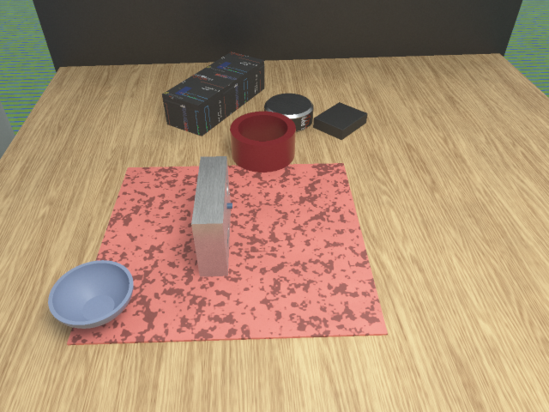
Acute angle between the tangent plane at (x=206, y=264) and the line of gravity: 0°
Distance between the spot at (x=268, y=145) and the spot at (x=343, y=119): 7 inches
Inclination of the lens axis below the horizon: 41°
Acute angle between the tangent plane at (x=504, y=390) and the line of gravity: 90°
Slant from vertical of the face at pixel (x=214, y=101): 0°
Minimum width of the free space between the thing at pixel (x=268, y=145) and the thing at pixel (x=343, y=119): 3 inches
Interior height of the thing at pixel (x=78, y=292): 1 inch
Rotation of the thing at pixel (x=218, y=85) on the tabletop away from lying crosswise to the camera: 59°
